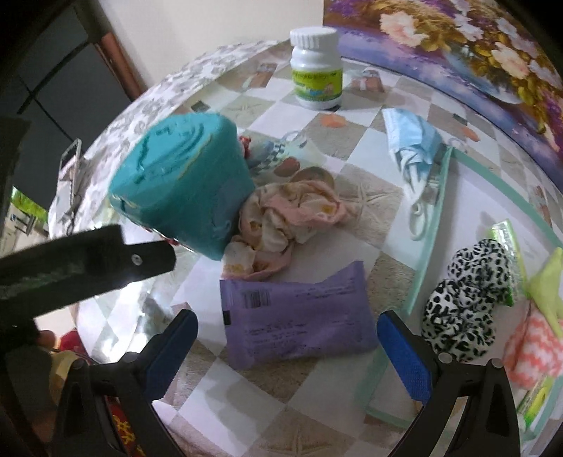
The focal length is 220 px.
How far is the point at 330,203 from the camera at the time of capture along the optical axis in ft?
0.513

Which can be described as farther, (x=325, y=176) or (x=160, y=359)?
(x=325, y=176)

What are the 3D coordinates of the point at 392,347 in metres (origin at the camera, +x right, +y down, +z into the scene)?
(0.051, 0.047, 0.086)

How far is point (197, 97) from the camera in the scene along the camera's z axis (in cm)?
23.5

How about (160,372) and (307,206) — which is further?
(307,206)

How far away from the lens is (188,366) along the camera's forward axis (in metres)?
0.139

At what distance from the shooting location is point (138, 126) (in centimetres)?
28.6

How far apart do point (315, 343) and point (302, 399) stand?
45 millimetres

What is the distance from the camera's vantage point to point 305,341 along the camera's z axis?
0.128 m

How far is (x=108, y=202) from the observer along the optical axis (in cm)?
20.0

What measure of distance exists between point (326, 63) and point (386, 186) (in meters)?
0.142

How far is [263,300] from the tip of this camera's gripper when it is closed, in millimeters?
15

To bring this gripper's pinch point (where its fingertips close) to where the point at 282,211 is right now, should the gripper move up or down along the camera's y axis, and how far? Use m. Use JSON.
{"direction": "up", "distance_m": 0.061}

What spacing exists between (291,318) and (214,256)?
7.2 cm

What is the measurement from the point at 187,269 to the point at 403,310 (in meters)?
0.170

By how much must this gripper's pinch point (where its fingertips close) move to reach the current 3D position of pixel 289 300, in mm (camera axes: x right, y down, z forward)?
(1, -4, 0)

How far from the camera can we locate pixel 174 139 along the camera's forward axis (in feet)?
0.332

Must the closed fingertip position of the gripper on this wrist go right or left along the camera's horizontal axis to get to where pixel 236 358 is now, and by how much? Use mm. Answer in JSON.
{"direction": "left", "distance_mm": 33}

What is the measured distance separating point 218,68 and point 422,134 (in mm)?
425

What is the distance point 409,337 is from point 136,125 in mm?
483

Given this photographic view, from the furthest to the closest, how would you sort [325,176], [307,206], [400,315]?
[325,176] > [307,206] > [400,315]

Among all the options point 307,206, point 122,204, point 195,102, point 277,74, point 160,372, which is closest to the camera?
point 160,372

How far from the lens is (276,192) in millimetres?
159

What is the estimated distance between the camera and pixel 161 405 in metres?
0.124

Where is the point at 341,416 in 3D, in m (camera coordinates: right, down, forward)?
(0.039, 0.118, 0.114)

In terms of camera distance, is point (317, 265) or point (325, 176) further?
point (325, 176)

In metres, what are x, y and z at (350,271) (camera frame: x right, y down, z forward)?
(0.043, 0.015, 0.136)
